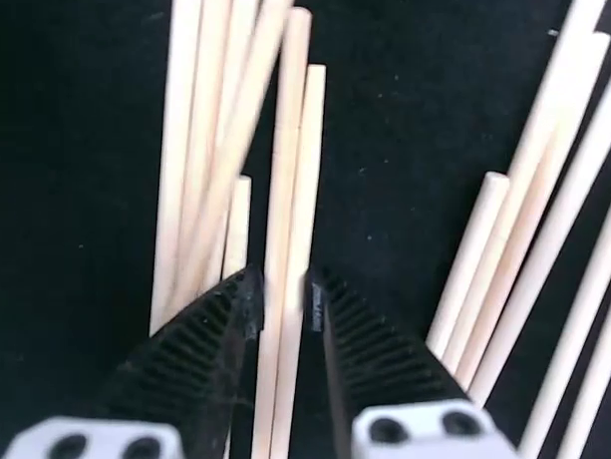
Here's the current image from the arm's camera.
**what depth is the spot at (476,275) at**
The spot at (476,275) sits about 12.1 cm away.

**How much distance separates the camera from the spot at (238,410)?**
Looks like 14.1 cm.

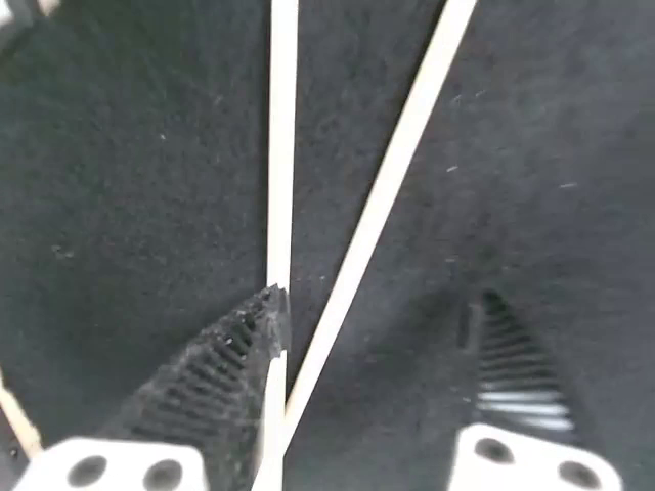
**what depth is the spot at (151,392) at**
The spot at (151,392) sits about 8.9 cm away.

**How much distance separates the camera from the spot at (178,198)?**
Looks like 12.3 cm.

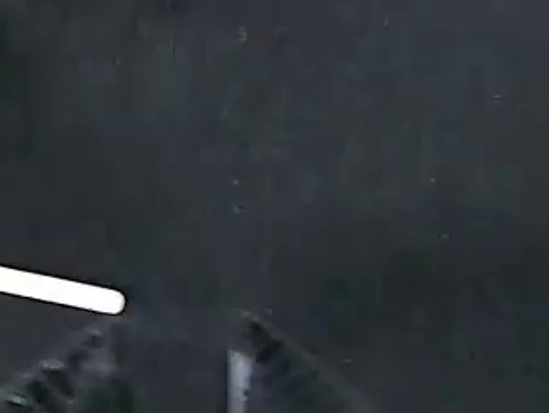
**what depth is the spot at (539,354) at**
The spot at (539,354) sits about 20.1 cm away.

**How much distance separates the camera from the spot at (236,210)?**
Looks like 19.1 cm.

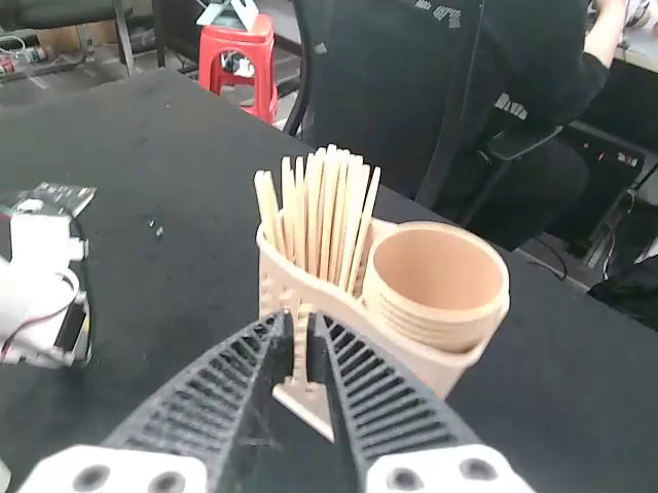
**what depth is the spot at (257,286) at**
The spot at (257,286) sits about 43.5 cm away.

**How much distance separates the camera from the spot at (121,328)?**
Looks like 38.9 cm.

